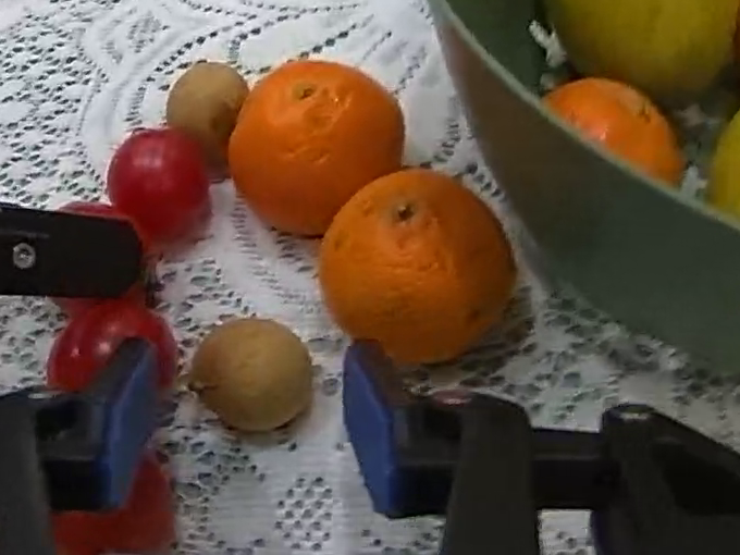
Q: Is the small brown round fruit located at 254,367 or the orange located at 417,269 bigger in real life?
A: The orange.
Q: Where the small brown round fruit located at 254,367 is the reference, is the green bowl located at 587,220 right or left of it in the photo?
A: Right.
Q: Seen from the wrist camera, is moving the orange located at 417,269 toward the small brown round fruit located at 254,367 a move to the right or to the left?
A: Left.
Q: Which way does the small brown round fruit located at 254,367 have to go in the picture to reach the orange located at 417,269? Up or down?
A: Up.
